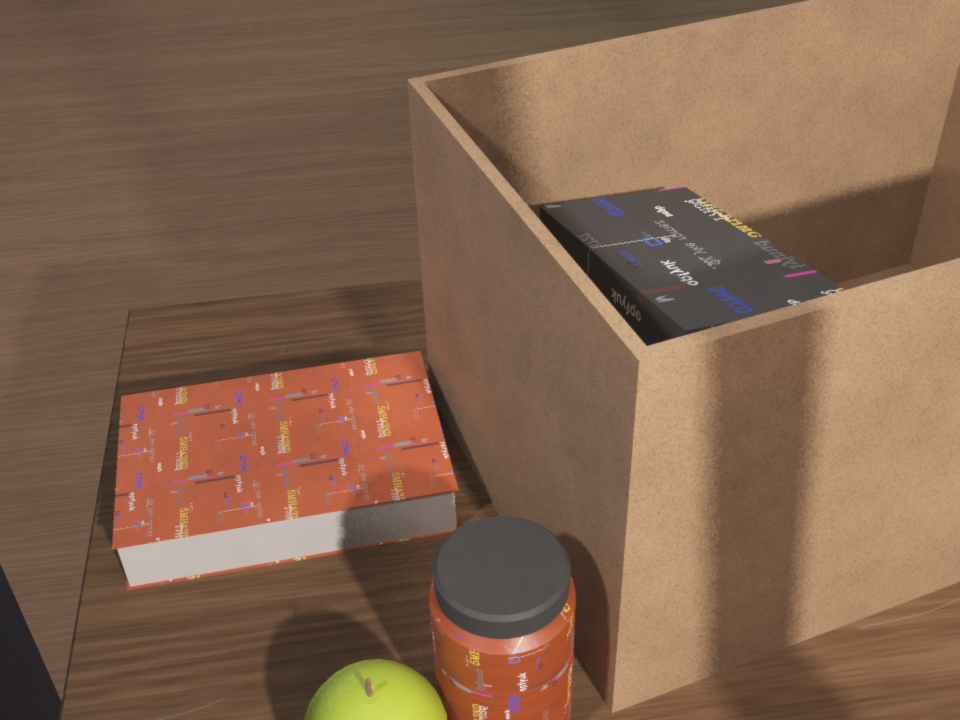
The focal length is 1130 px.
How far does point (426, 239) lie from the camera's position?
0.646 meters

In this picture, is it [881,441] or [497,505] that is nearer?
[881,441]

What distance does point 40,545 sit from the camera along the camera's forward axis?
147.0 cm

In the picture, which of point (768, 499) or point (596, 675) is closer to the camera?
point (768, 499)

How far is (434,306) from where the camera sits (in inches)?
26.32

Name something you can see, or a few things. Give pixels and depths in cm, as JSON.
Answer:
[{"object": "jar", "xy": [503, 622], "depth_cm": 46.1}]

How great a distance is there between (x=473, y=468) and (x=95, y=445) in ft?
3.562

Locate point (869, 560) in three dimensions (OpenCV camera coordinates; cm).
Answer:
(19.2, 9.9, 55.5)

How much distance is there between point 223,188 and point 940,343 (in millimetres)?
1865

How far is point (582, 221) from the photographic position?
0.626 metres

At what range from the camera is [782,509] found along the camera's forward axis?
501mm

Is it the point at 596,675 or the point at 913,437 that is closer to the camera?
the point at 913,437

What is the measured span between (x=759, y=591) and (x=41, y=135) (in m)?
2.194

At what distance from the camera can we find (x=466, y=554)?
1.598ft

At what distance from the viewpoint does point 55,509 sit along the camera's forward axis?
4.986ft

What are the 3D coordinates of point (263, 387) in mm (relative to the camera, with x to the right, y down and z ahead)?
(-133, 17, 694)

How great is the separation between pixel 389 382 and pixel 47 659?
851 millimetres

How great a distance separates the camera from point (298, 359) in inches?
30.29
